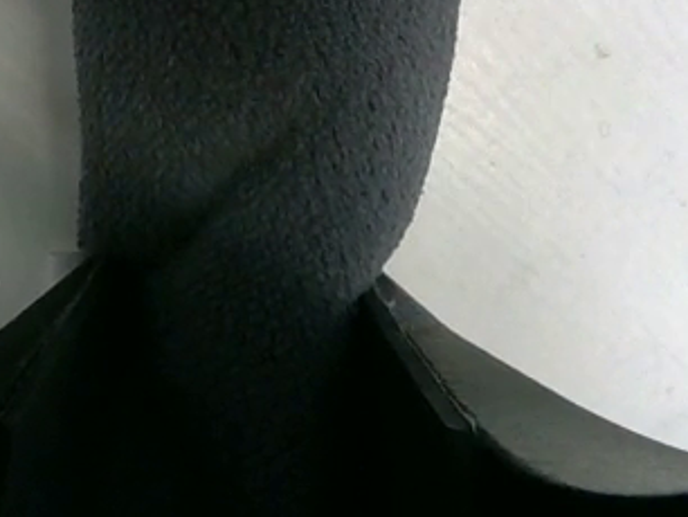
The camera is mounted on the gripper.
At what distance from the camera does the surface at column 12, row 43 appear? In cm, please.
Looks like 14.0 cm.
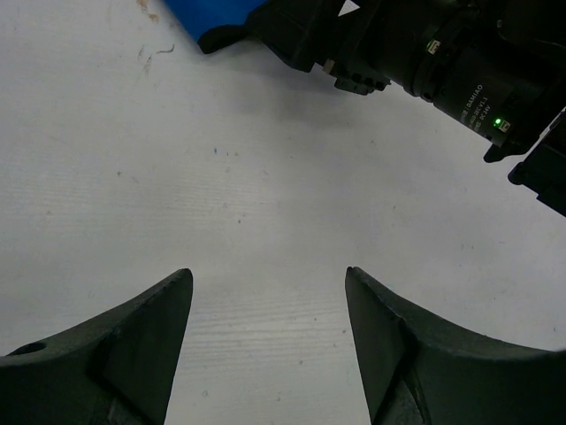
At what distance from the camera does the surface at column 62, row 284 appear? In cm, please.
Looks like 24.9 cm.
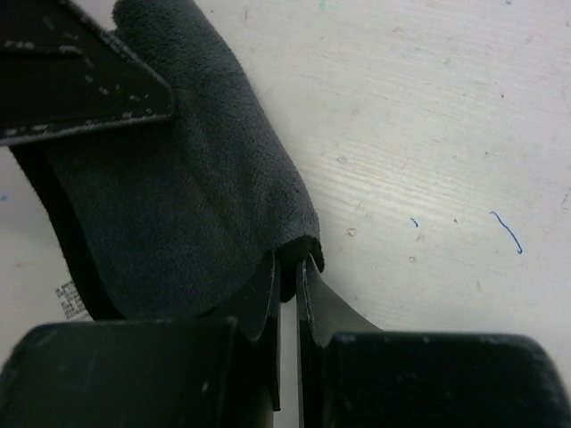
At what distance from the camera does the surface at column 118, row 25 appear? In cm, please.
Looks like 15.8 cm.
